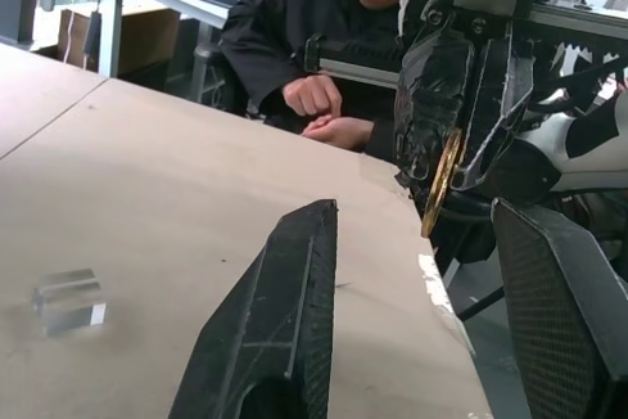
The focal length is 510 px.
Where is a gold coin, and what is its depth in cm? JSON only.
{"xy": [450, 158], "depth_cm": 10.3}
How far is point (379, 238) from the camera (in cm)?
50.0
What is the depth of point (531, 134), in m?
0.341
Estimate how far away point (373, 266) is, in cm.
44.7
